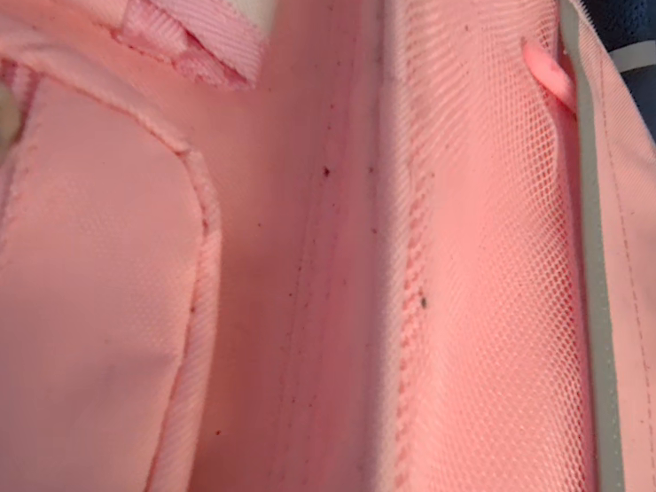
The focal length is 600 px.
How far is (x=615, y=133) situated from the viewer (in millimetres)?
175

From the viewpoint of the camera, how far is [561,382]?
5.22 inches

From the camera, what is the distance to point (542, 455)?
12.4cm

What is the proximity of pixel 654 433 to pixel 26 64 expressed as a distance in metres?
0.161

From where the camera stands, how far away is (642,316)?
16.0 cm

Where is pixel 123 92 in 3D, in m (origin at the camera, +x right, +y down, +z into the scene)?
(-0.037, -0.026, 0.115)

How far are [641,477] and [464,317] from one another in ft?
0.222

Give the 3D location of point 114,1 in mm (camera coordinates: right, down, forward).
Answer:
(-41, -44, 120)

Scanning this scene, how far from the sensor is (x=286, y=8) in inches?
5.94

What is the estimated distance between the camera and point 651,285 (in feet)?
0.548

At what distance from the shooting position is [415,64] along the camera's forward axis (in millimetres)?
123

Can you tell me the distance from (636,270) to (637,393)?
0.111 feet

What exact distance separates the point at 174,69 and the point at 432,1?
5.9 cm

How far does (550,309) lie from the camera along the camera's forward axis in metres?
0.136

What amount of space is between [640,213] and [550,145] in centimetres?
4.4

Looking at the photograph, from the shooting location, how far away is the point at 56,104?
0.106m

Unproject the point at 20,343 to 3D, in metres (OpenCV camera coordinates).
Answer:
(-0.047, 0.014, 0.095)
